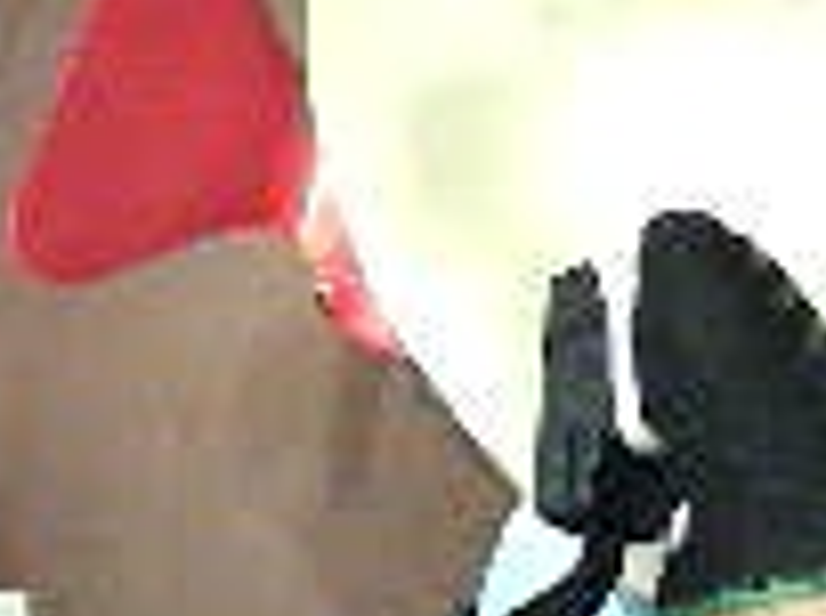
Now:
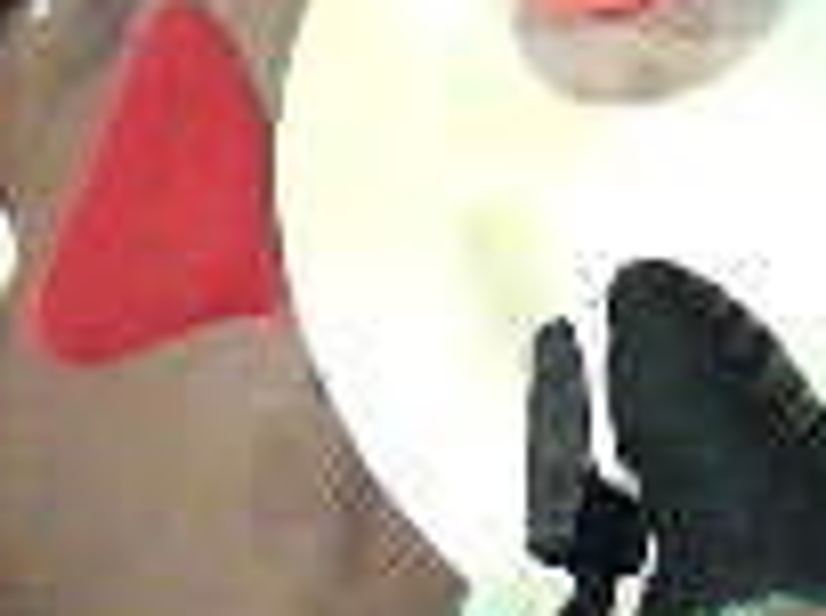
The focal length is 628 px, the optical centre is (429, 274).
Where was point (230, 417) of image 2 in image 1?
[222, 335]
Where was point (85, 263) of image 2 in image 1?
[63, 178]
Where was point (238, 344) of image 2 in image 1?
[232, 258]
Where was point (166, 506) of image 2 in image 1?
[152, 428]
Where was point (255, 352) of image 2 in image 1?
[249, 266]
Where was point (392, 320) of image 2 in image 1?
[464, 231]
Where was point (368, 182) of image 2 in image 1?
[426, 68]
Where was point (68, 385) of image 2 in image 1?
[48, 304]
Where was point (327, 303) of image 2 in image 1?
[378, 211]
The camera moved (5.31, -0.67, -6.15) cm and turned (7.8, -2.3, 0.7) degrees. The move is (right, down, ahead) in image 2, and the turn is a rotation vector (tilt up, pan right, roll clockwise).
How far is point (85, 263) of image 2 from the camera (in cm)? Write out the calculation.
In image 1: (63, 178)
Lens distortion: too large to triangulate
Depth by eye ≈ 67.9 cm
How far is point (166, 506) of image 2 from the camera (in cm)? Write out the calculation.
In image 1: (152, 428)
Lens distortion: too large to triangulate
Depth by eye ≈ 157.2 cm
